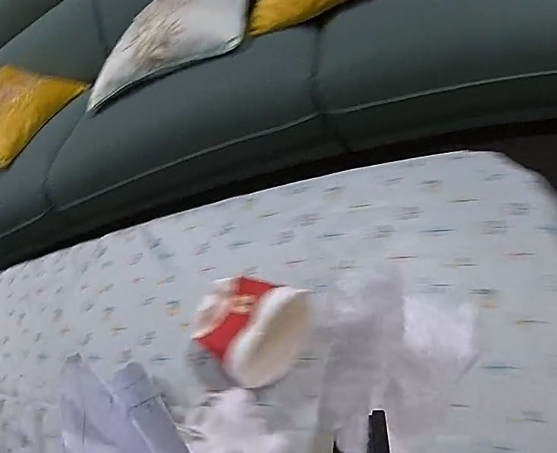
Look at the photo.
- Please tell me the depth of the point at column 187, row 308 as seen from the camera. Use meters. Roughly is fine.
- 0.44m.
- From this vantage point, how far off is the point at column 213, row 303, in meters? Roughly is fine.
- 0.38m.
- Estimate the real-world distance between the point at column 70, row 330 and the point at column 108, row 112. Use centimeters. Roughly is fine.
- 71cm.
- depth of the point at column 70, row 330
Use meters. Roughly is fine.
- 0.51m.
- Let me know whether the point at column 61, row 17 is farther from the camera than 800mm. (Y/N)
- Y.
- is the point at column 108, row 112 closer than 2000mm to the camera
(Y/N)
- Y.
